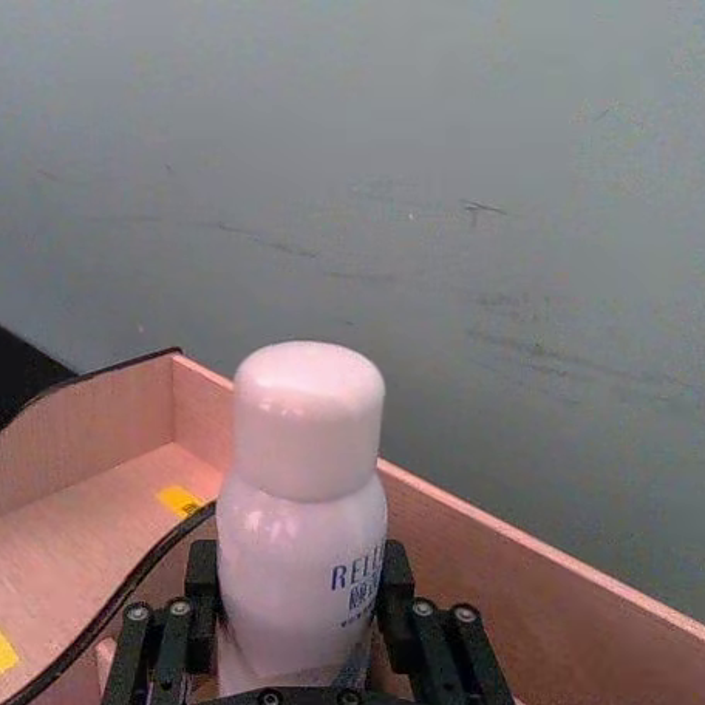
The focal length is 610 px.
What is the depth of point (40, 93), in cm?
50.3
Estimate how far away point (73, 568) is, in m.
0.26
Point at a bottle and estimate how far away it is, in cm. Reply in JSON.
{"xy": [300, 503], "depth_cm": 12.5}
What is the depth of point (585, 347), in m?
0.27
